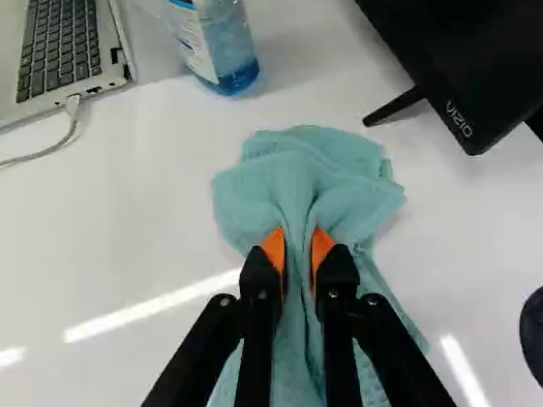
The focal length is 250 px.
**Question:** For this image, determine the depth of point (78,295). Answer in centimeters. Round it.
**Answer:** 22 centimeters.

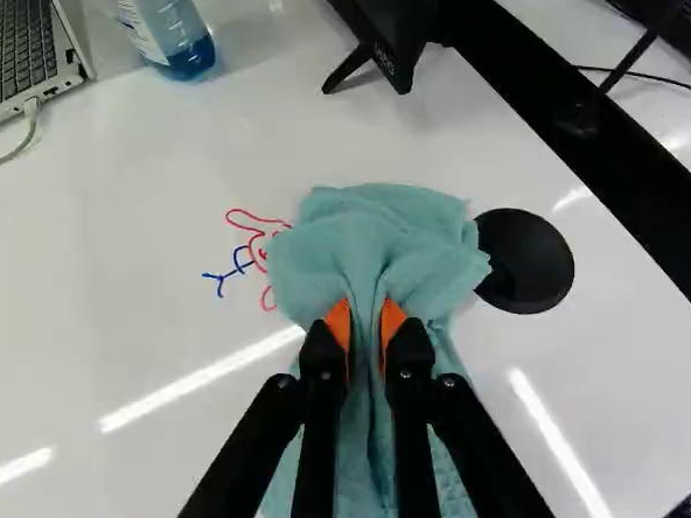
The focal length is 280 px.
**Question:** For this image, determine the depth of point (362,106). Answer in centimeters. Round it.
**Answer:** 28 centimeters.

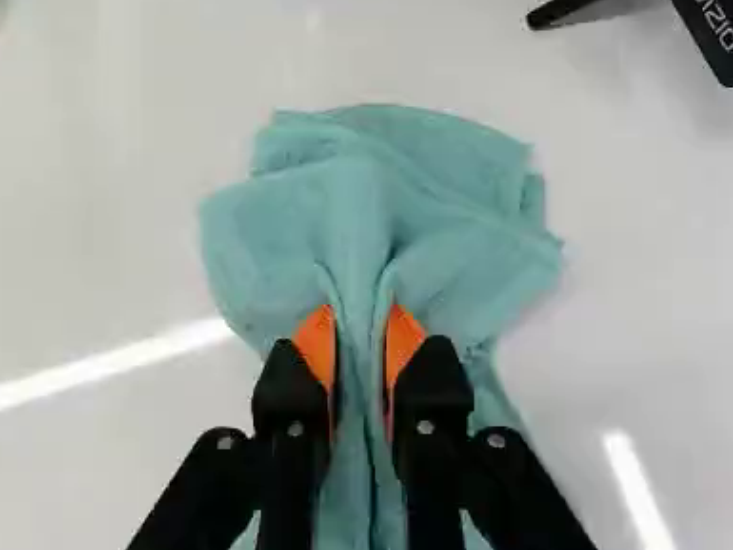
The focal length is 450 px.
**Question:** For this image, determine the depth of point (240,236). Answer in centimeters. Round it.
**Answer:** 19 centimeters.

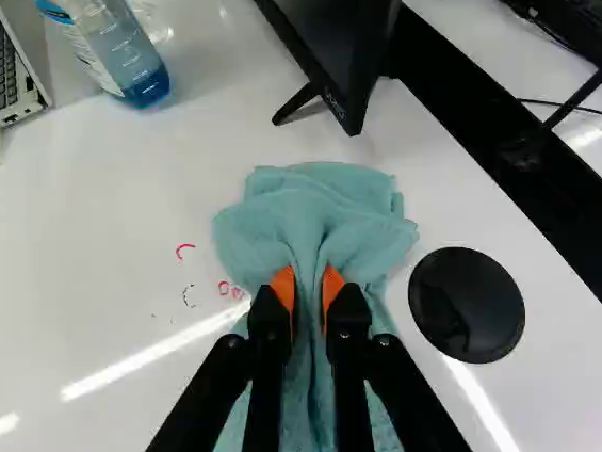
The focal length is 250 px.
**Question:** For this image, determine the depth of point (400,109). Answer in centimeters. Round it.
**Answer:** 27 centimeters.

